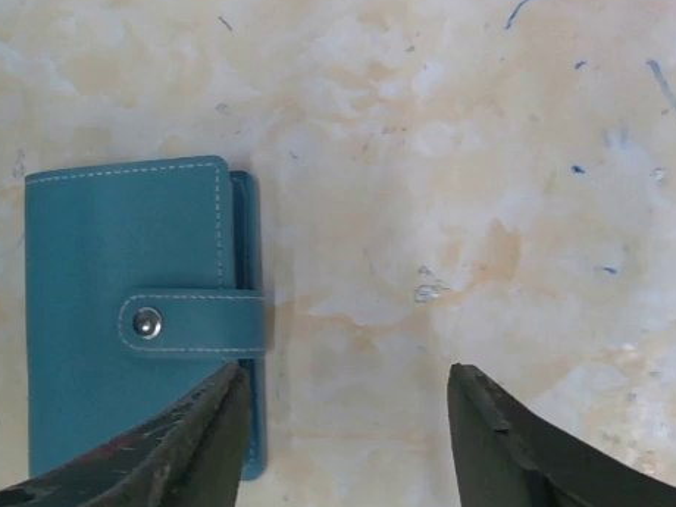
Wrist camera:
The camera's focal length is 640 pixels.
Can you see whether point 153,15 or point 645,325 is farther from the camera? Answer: point 153,15
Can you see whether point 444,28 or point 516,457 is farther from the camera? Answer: point 444,28
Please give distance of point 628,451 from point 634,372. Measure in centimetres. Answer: 2.5
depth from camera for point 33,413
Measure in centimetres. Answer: 20.7
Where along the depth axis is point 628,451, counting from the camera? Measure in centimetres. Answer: 19.3
